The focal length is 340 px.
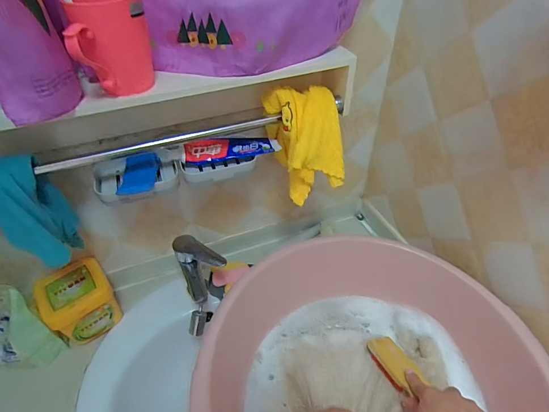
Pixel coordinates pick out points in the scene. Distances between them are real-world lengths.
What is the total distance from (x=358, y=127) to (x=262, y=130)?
0.242 m

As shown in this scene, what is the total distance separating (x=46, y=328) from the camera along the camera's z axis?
0.616 meters

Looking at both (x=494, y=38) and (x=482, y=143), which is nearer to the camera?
(x=494, y=38)

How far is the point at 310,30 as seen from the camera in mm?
467

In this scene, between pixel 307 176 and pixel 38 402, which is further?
pixel 38 402

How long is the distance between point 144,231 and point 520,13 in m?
0.718

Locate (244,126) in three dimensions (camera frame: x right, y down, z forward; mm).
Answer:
(-55, -144, 623)

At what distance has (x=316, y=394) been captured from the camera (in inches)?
20.61

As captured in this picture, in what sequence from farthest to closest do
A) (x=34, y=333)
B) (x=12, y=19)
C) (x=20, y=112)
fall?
(x=34, y=333), (x=20, y=112), (x=12, y=19)

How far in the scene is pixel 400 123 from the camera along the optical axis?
2.266 feet

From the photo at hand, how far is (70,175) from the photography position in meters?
0.576

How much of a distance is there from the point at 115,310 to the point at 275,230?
385 millimetres

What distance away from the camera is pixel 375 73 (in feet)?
2.215

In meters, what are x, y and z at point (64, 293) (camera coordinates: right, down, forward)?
(-0.388, 0.162, 0.637)

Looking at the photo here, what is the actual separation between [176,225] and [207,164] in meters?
0.220

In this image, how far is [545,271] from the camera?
0.483 meters

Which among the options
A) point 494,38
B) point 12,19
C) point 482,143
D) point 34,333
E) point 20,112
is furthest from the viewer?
point 34,333

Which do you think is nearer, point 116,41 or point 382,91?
point 116,41

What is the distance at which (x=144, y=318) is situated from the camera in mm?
689

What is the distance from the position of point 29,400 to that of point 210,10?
74.3 centimetres

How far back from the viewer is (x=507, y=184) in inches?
19.93

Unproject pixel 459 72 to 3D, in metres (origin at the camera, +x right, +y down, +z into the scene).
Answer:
(0.285, -0.205, 0.530)

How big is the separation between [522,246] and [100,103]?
0.630 meters
